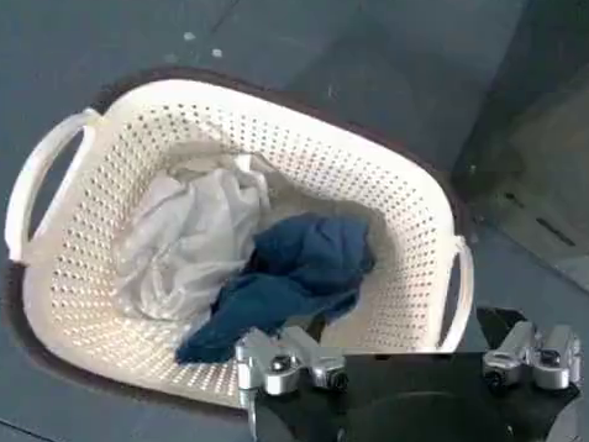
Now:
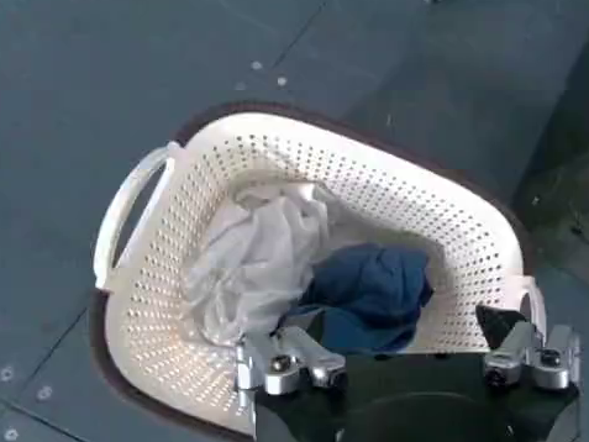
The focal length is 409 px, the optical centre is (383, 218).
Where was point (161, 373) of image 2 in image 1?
[92, 347]
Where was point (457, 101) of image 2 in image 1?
[397, 74]
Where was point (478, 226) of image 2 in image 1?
[413, 192]
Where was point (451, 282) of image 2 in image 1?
[390, 247]
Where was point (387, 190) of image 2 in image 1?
[324, 160]
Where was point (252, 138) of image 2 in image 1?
[181, 107]
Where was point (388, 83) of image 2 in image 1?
[327, 55]
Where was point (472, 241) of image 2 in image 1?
[409, 207]
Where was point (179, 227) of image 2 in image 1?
[107, 201]
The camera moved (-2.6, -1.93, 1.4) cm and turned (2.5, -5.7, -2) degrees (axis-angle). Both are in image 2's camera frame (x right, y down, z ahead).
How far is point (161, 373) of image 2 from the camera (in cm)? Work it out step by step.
Match in image 1: (92, 347)
Lens distortion: small
Corrected for the turn = (92, 347) rotated by (-2.5, 5.7, 2) degrees = (142, 349)
Disparity in y = 349 - 373 = -24 px
Pixels from centre = 349 - 218 = 131 px
Depth = (focal length * move down - pixels from centre * move ahead) / disparity = (409 * (-1.93) - 131 * 1.4) / (-24) = (-789.37 - 183.4) / (-24) = -972.77 / (-24) = 40.5 cm
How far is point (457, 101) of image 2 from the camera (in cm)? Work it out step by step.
Match in image 1: (397, 74)
Lens distortion: small
Corrected for the turn = (397, 74) rotated by (-2.5, 5.7, 2) degrees = (442, 94)
Disparity in x = 442 - 457 = -15 px
Pixels from centre = 442 - 383 = 59 px
Depth = (focal length * move right - pixels from centre * move ahead) / disparity = (409 * (-2.6) - 59 * 1.4) / (-15) = (-1063.4 - 82.6) / (-15) = -1146 / (-15) = 76.4 cm
